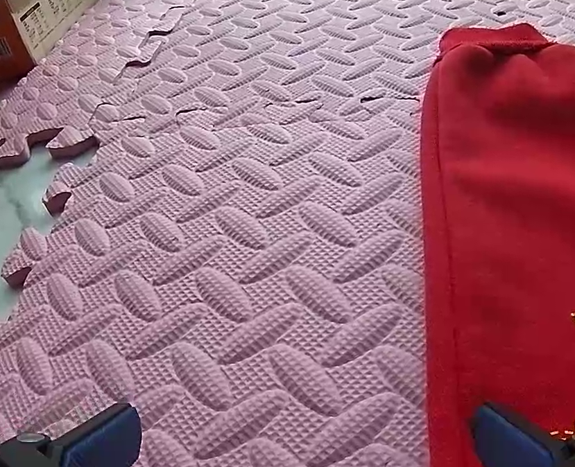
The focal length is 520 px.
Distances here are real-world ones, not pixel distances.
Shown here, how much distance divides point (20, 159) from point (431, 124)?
26.8cm

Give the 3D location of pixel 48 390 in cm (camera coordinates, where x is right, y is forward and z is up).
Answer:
(-9.6, 18.3, -6.0)

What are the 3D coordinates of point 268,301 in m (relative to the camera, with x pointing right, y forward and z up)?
(-0.008, 0.198, -0.026)

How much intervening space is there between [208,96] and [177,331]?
17.3 centimetres

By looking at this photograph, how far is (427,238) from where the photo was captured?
193 millimetres

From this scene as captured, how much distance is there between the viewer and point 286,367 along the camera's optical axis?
0.573 feet

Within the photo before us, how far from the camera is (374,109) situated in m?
0.280

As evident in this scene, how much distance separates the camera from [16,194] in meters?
0.299

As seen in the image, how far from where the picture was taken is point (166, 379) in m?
0.180

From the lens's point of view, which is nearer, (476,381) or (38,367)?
(476,381)

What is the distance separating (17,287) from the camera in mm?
236

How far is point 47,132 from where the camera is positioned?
1.093 feet

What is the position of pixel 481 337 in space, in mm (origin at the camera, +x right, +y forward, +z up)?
(64, 158, -33)

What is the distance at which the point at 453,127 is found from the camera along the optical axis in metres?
0.233

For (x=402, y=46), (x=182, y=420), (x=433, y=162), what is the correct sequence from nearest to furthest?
(x=182, y=420) → (x=433, y=162) → (x=402, y=46)

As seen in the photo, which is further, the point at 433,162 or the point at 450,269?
the point at 433,162

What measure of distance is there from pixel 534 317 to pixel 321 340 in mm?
76

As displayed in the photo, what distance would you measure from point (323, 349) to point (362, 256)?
45 mm

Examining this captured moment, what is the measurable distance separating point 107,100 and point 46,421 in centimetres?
24.0

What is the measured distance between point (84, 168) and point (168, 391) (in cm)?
16.6

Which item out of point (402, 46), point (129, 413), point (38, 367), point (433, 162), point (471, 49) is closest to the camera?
point (129, 413)

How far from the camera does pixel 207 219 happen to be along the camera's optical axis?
0.236 m
